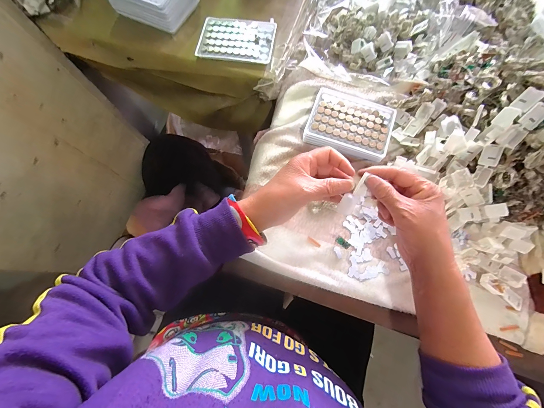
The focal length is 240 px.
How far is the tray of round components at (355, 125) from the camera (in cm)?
39.2
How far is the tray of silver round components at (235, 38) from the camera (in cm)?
42.3
